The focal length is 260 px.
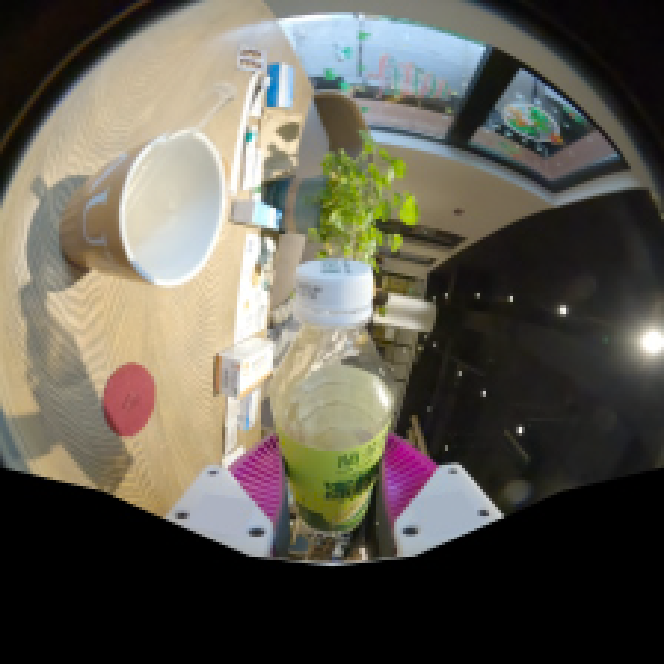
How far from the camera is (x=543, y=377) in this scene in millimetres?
2142

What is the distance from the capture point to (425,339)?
5.760 m

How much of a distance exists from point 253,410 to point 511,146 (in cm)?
200.7

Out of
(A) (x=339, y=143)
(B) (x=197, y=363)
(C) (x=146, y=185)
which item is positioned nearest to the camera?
(C) (x=146, y=185)

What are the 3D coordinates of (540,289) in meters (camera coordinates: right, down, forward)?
(2.409, -0.483, 2.241)

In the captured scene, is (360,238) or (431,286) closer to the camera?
(360,238)

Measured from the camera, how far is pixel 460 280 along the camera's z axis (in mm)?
4495

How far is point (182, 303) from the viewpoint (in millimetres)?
299

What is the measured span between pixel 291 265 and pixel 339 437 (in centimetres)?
134.0

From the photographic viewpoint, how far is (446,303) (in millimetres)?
4981

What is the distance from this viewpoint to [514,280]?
2784mm

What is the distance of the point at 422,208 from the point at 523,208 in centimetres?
124.3

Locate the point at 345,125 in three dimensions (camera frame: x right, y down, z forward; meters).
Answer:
(0.064, -1.128, 1.090)

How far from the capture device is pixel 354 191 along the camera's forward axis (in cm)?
43.5

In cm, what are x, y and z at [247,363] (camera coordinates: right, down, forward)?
(-15.1, 5.7, 43.6)

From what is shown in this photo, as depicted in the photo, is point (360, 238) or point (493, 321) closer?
point (360, 238)

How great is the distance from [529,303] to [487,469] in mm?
2302

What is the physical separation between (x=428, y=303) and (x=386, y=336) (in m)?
1.584

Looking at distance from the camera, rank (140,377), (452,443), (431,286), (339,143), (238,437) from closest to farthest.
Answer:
1. (140,377)
2. (238,437)
3. (339,143)
4. (452,443)
5. (431,286)

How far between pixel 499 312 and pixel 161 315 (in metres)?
4.050

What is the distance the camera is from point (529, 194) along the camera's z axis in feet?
4.380

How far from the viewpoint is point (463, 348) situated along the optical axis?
170.15 inches

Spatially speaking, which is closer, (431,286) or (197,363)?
(197,363)
